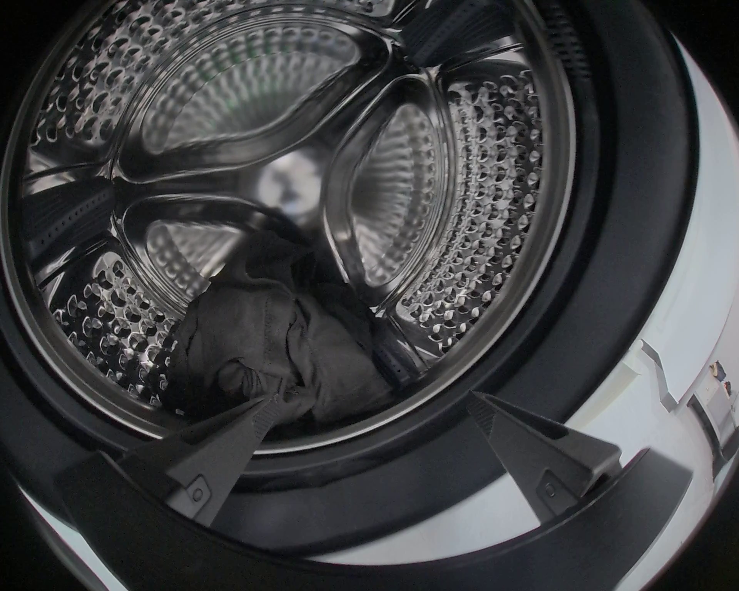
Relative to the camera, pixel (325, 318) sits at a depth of 16.1 centimetres.
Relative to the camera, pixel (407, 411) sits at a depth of 13.1 centimetres.
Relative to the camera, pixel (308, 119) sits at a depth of 17.2 centimetres.
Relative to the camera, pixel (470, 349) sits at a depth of 13.8 centimetres.
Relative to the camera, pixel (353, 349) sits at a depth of 16.3 centimetres.
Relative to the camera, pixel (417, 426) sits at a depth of 11.9 centimetres.
